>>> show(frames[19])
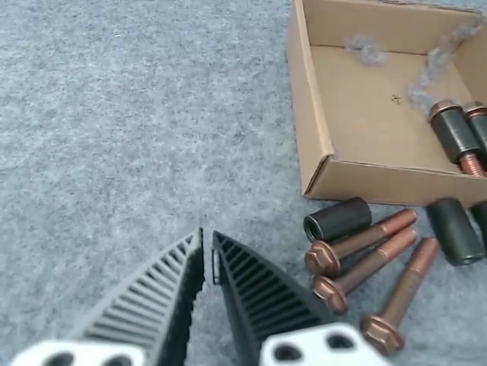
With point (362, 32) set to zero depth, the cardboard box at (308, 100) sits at -7.7 centimeters.
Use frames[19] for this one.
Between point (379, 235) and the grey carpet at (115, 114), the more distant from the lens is the grey carpet at (115, 114).
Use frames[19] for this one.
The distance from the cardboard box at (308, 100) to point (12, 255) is 16.6 centimeters.
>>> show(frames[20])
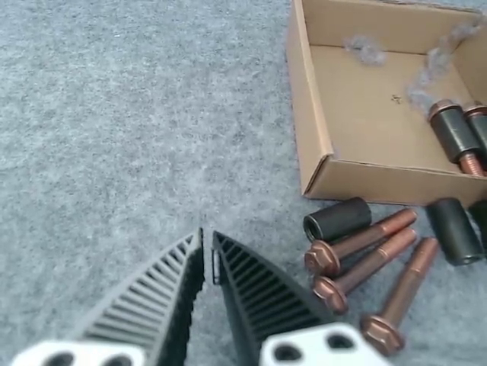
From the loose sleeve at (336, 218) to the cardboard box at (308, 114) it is 5.7 centimeters.
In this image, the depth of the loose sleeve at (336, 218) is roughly 16.6 centimeters.
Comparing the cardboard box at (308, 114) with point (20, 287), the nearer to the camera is point (20, 287).
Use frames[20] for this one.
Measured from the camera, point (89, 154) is 19.0 centimeters away.
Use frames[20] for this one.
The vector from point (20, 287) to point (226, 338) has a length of 9.5 centimeters.
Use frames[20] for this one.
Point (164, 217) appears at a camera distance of 17.7 centimeters.
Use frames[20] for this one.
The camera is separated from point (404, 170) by 16.4 centimeters.
